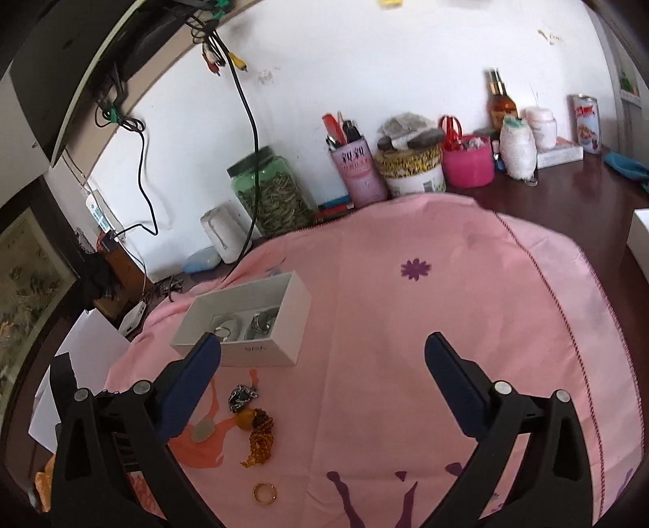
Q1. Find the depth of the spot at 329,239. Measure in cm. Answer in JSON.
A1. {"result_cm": 38.3}

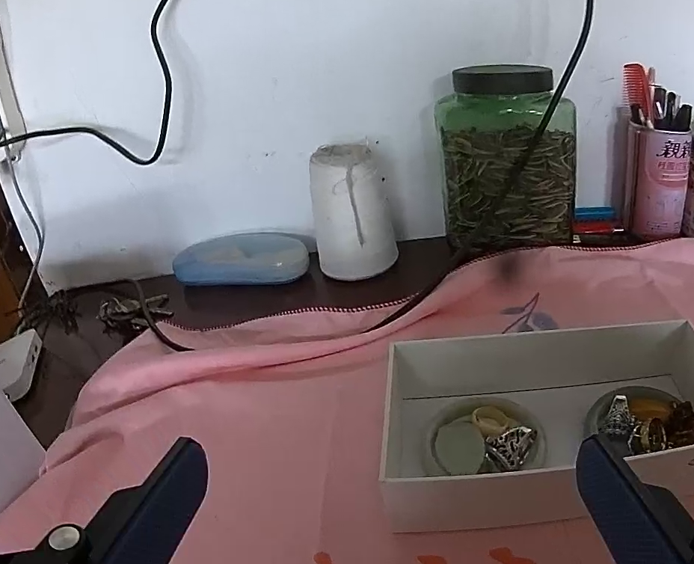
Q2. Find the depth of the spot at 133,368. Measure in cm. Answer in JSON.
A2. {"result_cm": 31.8}

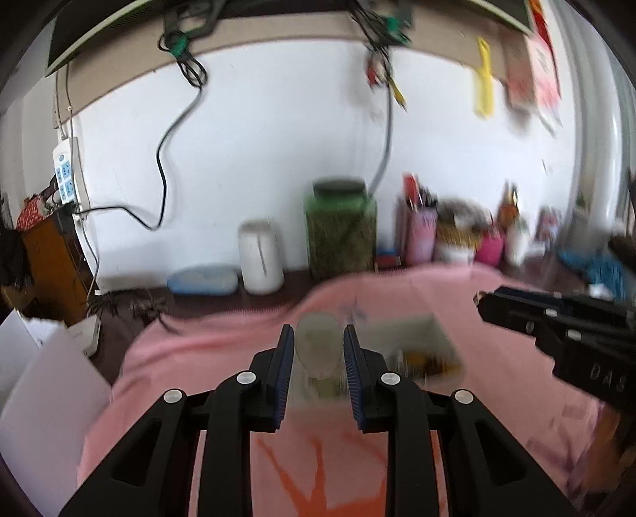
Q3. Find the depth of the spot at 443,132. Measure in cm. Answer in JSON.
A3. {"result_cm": 38.1}

